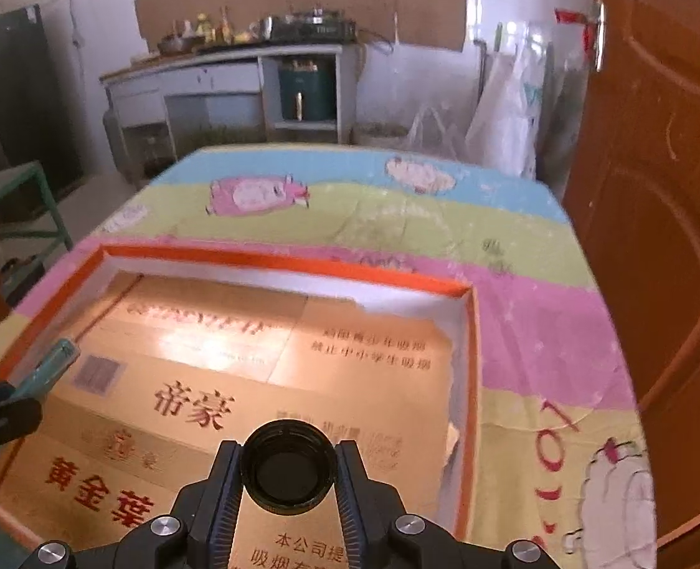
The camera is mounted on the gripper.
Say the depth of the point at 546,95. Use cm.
Looks like 123.4 centimeters.
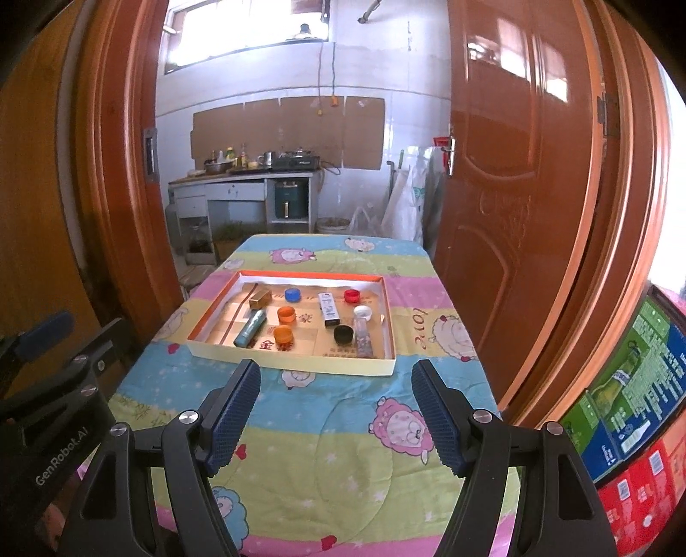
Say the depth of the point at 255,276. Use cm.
Looks like 53.1 centimeters.
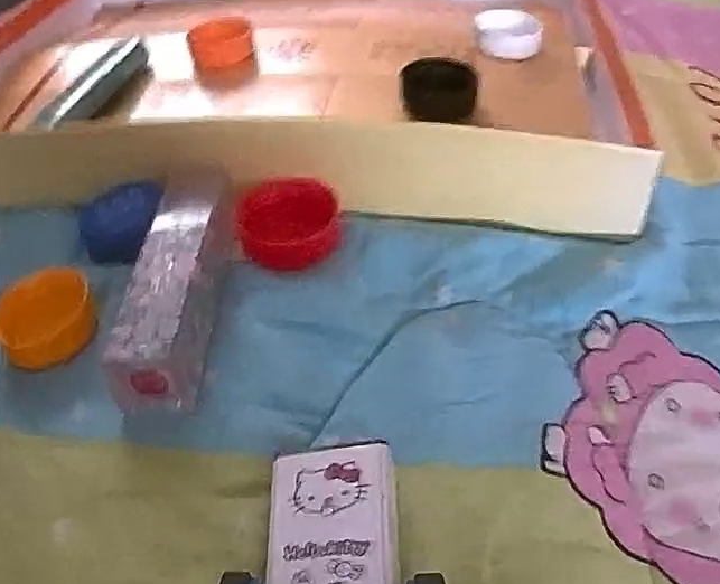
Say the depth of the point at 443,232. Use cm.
Looks like 20.5 centimeters.
